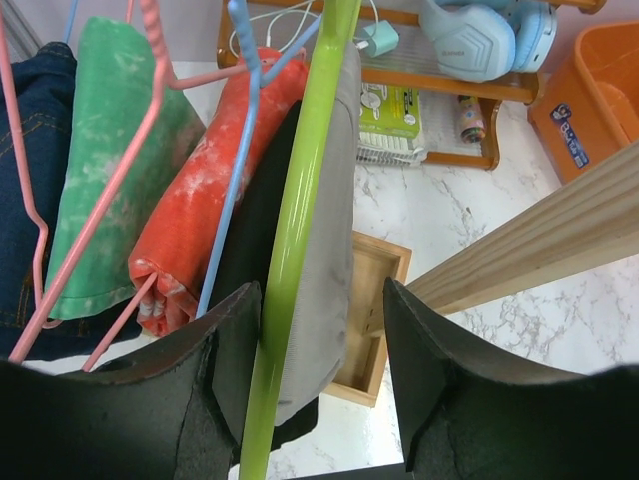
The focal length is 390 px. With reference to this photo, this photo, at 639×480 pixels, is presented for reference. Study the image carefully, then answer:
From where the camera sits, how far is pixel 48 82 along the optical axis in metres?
0.277

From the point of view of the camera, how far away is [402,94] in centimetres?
69.1

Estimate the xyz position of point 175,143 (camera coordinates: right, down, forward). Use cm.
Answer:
(-13.6, -8.9, 35.3)

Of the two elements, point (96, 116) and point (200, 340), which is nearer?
point (200, 340)

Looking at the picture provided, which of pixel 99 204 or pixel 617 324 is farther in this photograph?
pixel 617 324

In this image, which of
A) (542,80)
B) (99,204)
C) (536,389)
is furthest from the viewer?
(542,80)

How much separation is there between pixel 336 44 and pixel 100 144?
0.209 m

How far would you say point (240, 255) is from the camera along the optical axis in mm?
250

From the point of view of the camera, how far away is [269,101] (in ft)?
0.992

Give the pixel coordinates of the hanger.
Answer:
[298, 210]

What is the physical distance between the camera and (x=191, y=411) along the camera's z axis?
0.245 feet

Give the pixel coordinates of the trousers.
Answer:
(334, 260)

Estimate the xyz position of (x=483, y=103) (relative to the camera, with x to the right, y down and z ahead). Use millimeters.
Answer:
(295, -257, 725)

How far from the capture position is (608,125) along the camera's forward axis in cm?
61.2

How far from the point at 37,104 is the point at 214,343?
28.2 centimetres

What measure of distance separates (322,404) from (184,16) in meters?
0.649

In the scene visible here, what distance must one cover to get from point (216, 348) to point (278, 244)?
0.057m

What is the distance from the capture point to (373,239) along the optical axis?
602mm

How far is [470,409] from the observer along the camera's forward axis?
0.060 metres
